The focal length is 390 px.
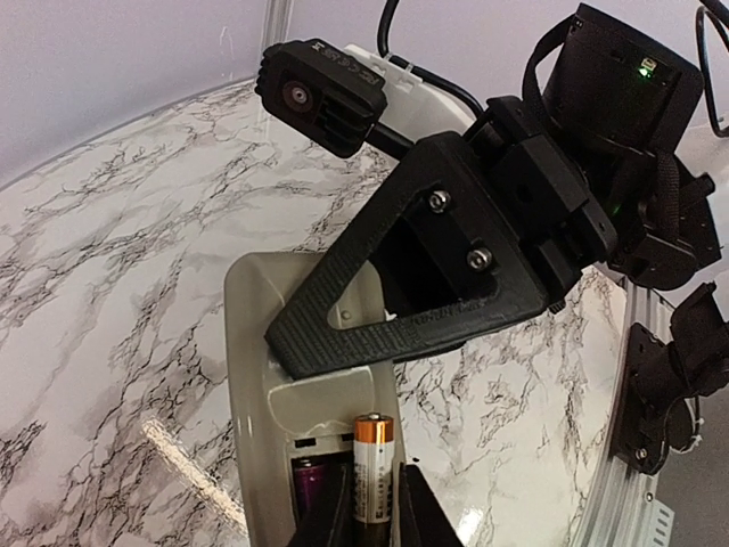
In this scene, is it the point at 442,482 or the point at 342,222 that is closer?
the point at 442,482

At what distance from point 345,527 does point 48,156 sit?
1.868 feet

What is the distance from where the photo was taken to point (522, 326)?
377 millimetres

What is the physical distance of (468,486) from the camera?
10.23 inches

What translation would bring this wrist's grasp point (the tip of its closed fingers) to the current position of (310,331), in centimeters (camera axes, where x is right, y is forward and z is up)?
(-1.6, 0.2, 4.1)

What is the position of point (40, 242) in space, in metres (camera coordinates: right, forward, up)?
(-0.340, 0.293, 0.041)

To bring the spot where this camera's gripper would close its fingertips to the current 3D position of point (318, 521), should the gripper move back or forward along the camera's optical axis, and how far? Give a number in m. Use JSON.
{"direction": "back", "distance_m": 0.027}

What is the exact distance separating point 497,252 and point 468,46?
479mm

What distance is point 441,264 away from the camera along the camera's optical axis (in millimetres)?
120

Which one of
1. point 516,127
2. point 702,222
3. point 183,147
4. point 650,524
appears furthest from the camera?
point 183,147

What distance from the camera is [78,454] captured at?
199mm

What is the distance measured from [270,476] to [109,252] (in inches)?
12.87

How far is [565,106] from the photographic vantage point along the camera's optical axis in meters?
0.144

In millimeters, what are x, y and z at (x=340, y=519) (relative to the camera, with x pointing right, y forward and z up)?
(-7, 69, -49)

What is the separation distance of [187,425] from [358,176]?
34.9cm

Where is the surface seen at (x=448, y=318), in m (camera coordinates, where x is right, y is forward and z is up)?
(0.021, 0.103, -0.010)

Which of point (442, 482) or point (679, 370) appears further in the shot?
point (679, 370)

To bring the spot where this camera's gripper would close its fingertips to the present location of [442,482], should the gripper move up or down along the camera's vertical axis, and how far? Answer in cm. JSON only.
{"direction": "down", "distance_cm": 9.7}

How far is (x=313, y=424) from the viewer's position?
3.73 inches

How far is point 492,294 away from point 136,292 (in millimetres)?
305

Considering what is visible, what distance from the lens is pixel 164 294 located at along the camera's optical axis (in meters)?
0.301

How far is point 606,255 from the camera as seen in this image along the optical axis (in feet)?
0.347

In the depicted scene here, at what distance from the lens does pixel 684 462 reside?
0.304 meters

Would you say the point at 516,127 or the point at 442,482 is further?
the point at 442,482

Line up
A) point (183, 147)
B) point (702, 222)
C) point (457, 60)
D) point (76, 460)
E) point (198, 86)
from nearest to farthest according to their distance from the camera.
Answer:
point (702, 222), point (76, 460), point (183, 147), point (457, 60), point (198, 86)

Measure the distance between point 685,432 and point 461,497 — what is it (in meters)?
0.317

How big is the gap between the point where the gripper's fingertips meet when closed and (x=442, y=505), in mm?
195
